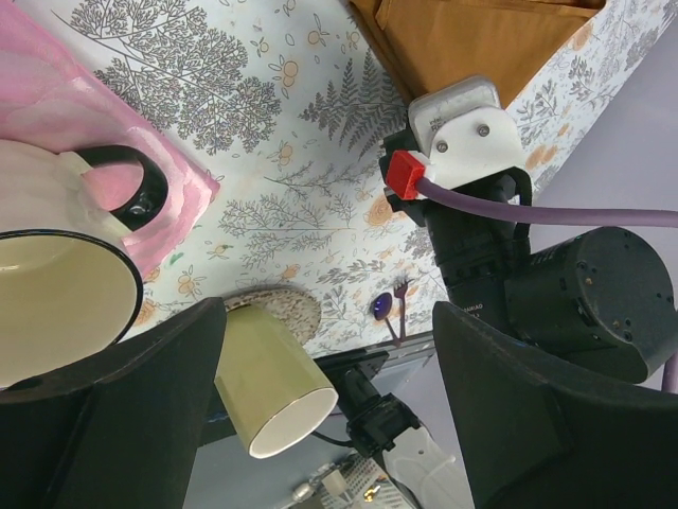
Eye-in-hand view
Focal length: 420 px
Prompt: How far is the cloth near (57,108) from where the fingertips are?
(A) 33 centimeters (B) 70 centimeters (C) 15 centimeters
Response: C

